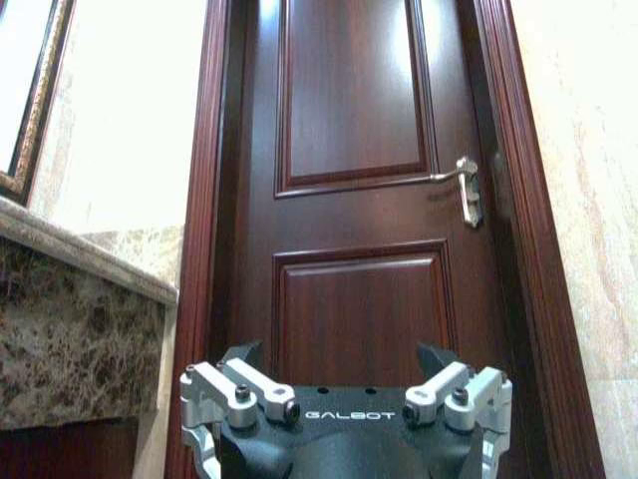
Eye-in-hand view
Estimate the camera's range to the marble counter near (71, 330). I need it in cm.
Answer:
52.8 centimeters
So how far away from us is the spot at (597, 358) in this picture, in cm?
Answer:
63.3 centimeters
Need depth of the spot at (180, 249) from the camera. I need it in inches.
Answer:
32.3 inches
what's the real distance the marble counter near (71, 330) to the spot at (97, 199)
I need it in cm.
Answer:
47.9 centimeters
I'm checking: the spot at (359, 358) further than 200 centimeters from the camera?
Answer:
nope
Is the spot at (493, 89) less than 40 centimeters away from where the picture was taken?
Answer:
nope
